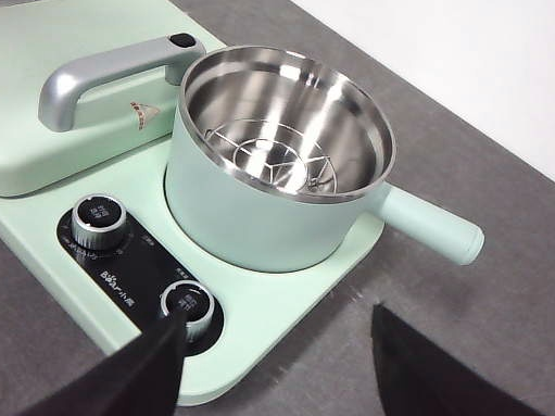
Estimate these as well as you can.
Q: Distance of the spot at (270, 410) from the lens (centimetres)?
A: 34.7 centimetres
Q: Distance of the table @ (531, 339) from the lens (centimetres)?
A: 46.2 centimetres
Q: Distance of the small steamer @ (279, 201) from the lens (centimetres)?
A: 29.5 centimetres
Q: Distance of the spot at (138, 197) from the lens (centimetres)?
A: 36.1 centimetres
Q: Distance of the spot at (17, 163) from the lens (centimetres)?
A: 31.3 centimetres
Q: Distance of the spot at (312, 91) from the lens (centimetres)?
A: 38.2 centimetres
